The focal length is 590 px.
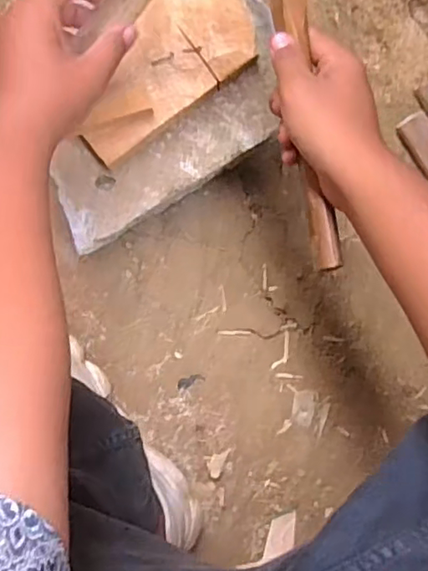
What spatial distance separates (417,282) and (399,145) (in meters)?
0.331

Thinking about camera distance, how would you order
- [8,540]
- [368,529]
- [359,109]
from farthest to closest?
[359,109] > [368,529] > [8,540]

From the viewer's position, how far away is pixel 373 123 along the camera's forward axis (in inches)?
15.09

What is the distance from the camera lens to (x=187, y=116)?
0.544 metres

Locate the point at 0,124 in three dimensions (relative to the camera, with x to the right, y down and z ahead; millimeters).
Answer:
(-129, -97, 358)

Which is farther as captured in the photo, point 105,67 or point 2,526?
point 105,67

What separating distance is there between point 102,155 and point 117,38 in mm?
113

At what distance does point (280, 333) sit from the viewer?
2.074 feet

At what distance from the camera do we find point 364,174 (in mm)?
355

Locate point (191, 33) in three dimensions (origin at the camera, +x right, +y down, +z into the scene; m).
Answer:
(-0.019, -0.220, 0.507)

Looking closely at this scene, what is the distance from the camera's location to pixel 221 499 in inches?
25.27

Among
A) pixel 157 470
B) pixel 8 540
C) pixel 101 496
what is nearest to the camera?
pixel 8 540

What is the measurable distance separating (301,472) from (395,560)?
13.01 inches

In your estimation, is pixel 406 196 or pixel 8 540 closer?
pixel 8 540

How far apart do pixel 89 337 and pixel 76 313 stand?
0.094 feet

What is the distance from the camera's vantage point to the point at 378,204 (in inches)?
13.49

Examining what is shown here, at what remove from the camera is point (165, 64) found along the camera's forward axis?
1.677 feet

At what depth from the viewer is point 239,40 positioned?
0.504m

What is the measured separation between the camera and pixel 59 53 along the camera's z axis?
0.393 m

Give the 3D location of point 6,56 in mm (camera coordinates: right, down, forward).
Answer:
(-133, -147, 378)

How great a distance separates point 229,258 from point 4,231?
1.137 feet

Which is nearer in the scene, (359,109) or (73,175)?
(359,109)

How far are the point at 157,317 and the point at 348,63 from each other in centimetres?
33.5
